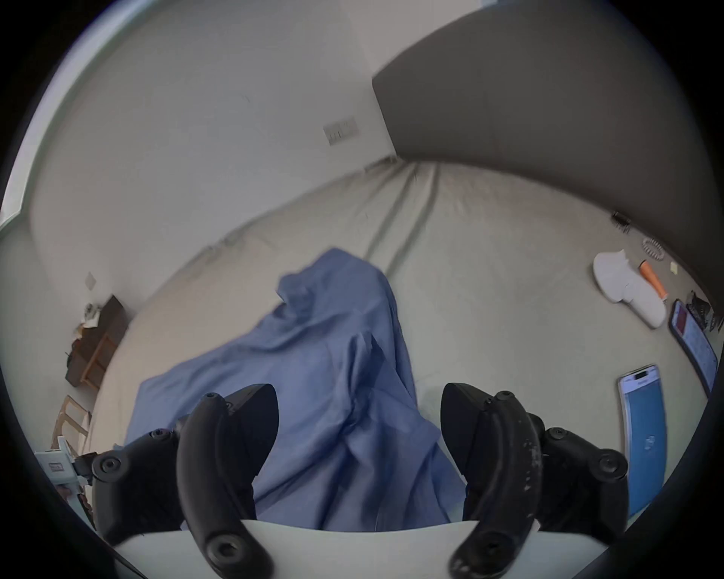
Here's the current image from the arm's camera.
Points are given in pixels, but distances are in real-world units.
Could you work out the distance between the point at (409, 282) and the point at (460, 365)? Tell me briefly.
0.140 m
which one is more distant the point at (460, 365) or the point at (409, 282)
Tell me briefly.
That's the point at (409, 282).
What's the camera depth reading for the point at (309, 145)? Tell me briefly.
0.949 m.
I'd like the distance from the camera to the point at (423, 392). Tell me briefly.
Around 0.179 m.
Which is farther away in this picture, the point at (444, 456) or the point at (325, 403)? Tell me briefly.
That would be the point at (325, 403).
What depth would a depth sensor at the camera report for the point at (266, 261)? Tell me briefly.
It's roughly 0.533 m from the lens.
